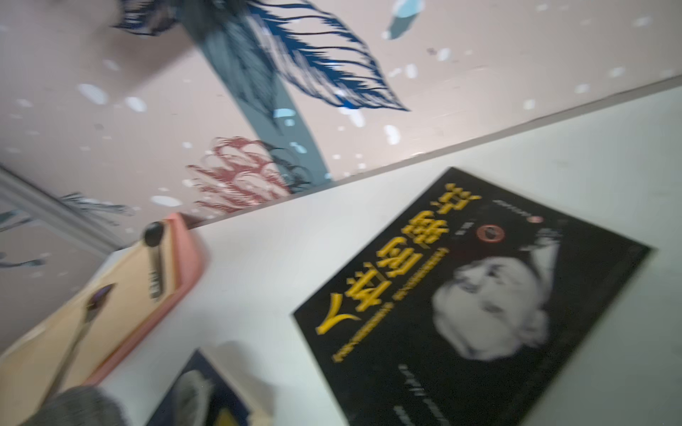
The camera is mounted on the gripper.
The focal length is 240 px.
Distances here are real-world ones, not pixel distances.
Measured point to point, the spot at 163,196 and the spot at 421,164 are 46 centimetres apart.
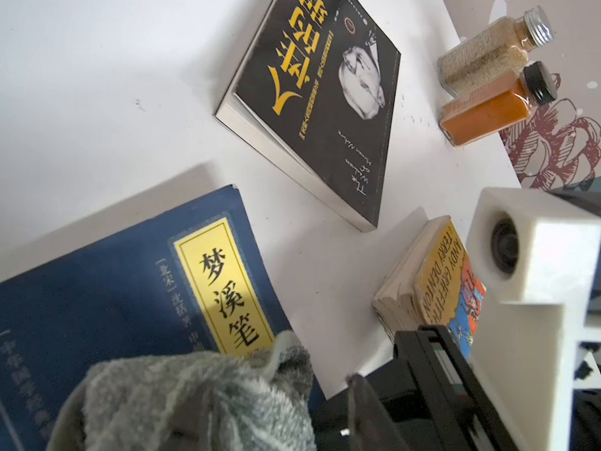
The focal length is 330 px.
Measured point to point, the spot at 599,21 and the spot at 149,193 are 65 centimetres apart.
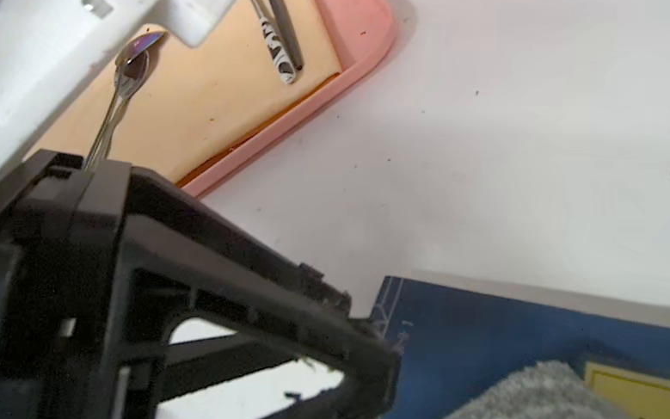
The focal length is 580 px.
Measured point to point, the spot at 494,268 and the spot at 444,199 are 4 centimetres apart.
